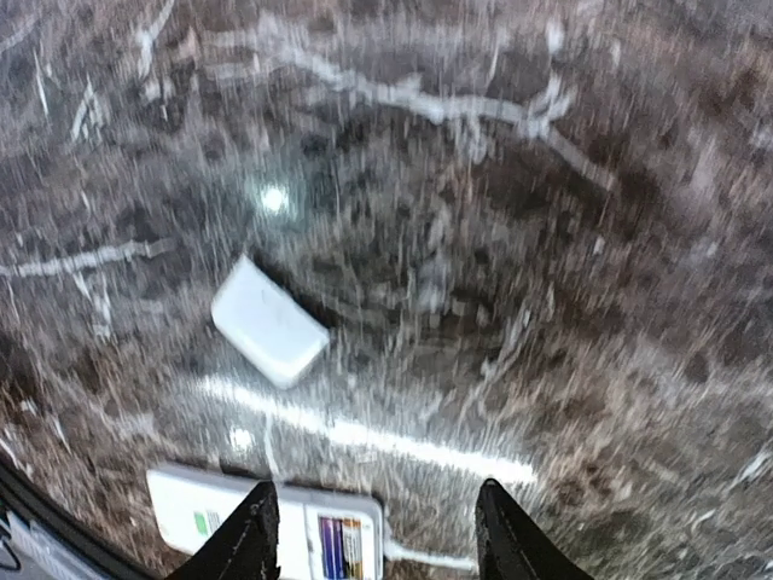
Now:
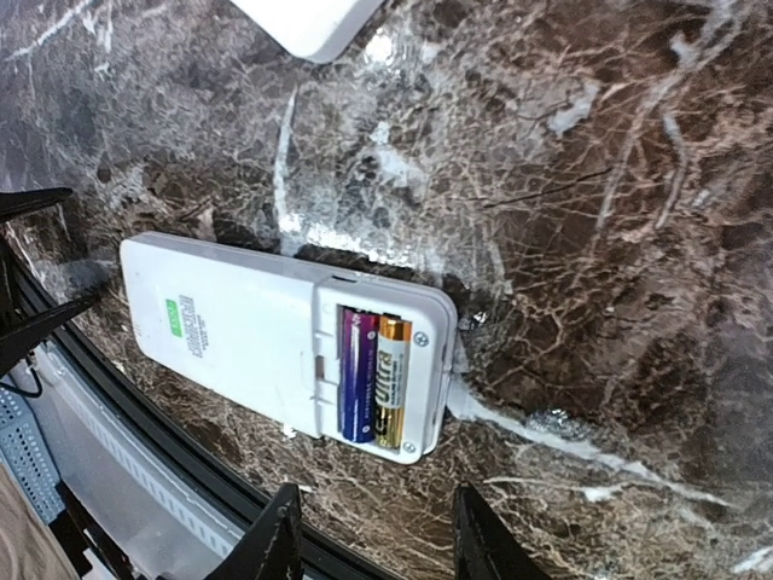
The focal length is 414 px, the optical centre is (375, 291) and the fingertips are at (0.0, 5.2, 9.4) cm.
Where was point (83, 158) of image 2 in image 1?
[85, 392]
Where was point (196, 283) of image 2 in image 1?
[219, 504]
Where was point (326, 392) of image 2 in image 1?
[315, 557]
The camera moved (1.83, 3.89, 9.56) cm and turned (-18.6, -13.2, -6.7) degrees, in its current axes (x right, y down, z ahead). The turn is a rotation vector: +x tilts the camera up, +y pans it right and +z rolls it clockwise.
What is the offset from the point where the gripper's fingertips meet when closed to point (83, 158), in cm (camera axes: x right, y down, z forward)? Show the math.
Same point in image 1: (85, 392)
Lens distortion: large, but it mostly cancels out here
Without the rotation = (85, 392) rotated by (18.6, 13.2, 6.7) degrees = (211, 227)
Shift in x = 211 - 83 = 128 px
Pixels from centre = 211 - 375 = -164 px
Depth = (focal length · move right - pixels from centre · move ahead) / shift = (414 · 1.83 - (-164) · 9.56) / 128 = (757.62 - (-1567.84)) / 128 = 2325.46 / 128 = 18.2 cm
Right of the camera ≈ -16.1 cm
Down from the camera ≈ -7.3 cm
From the fingertips = (right, down, depth) - fingertips = (-16.1, -7.3, 18.2) - (0.0, 5.2, 9.4) = (-16.1, -12.5, 8.8) cm
Between the fingers? no
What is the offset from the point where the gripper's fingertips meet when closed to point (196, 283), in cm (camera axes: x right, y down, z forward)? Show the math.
Same point in image 1: (219, 504)
Lens distortion: too large to triangulate
Depth ≈ 13.0 cm
Right of the camera ≈ -6.0 cm
Down from the camera ≈ -0.3 cm
From the fingertips = (right, down, depth) - fingertips = (-6.0, -0.3, 13.0) - (0.0, 5.2, 9.4) = (-6.0, -5.5, 3.6) cm
Between the fingers? no
